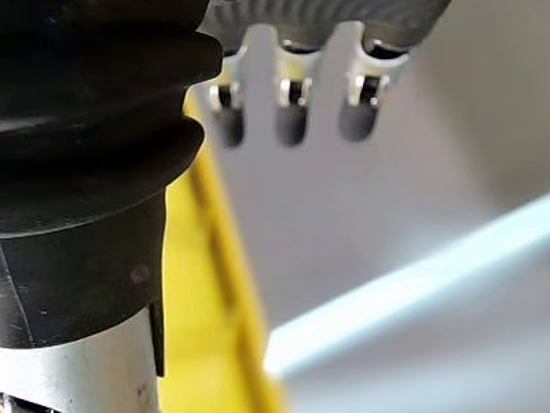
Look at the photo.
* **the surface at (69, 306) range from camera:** 5.9 cm
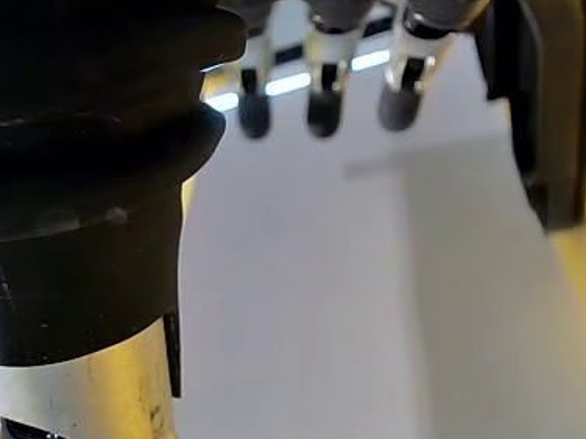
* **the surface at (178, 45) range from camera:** 5.5 cm
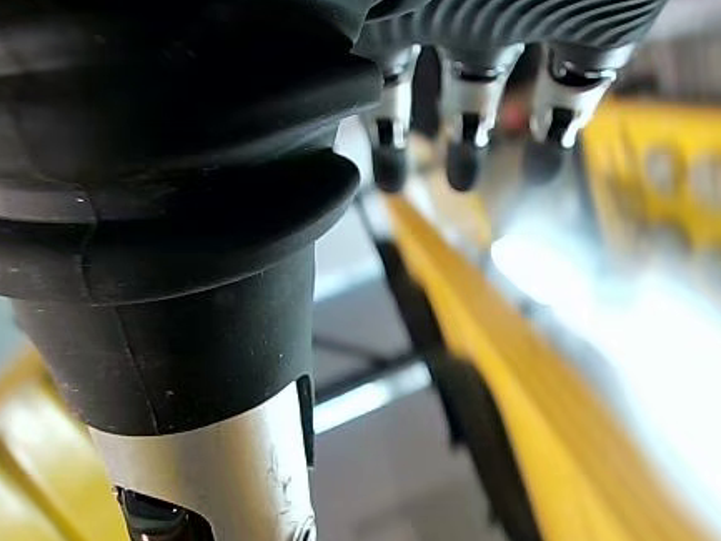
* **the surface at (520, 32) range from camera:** 8.4 cm
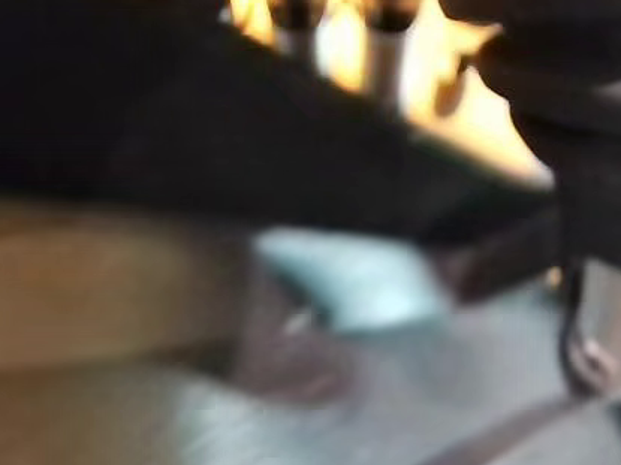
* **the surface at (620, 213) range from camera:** 6.4 cm
